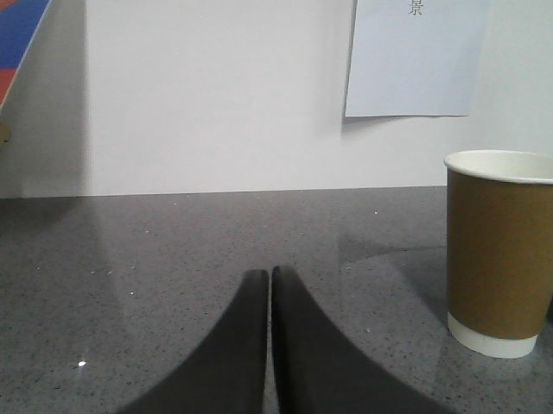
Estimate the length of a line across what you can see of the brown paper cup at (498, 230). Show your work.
Physical size ~ 14.6 cm
Edges: (498, 151), (498, 356)
Apparent size = 356 - 151 = 205 px
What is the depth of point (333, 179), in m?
0.671
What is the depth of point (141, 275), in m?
0.400
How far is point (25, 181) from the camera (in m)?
0.620
